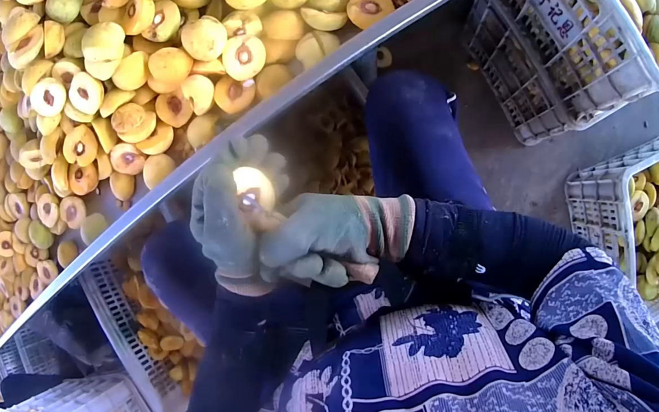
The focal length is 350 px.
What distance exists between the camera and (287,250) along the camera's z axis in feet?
0.93

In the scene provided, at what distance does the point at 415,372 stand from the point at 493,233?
0.13 metres

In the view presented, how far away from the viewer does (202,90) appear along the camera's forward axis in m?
0.44

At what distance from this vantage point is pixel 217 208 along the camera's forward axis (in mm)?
286

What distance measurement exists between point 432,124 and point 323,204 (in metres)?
0.18

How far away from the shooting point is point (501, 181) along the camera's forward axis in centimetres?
79.0

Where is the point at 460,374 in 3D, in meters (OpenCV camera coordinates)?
(0.100, 0.122, 0.218)

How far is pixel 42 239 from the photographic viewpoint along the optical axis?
1.653ft

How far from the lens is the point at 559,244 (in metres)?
0.26

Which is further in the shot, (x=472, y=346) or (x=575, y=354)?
(x=472, y=346)

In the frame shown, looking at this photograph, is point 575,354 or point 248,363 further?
point 248,363

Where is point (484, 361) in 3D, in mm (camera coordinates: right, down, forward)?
(115, 110, 212)

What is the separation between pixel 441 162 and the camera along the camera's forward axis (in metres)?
0.38

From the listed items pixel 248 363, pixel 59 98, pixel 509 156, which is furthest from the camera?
pixel 509 156

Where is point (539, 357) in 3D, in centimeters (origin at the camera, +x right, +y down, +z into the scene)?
(15.4, 10.6, 19.4)

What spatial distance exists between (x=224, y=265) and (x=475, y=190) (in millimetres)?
310

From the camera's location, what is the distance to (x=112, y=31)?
330 mm

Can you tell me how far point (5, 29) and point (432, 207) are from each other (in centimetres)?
59.7

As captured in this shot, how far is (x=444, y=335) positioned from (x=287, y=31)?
0.40 m

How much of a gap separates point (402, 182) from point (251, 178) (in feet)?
0.62

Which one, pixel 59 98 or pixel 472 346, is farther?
pixel 59 98

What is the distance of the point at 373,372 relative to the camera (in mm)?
255

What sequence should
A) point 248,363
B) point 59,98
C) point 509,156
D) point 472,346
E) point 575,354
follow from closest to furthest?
1. point 575,354
2. point 472,346
3. point 248,363
4. point 59,98
5. point 509,156
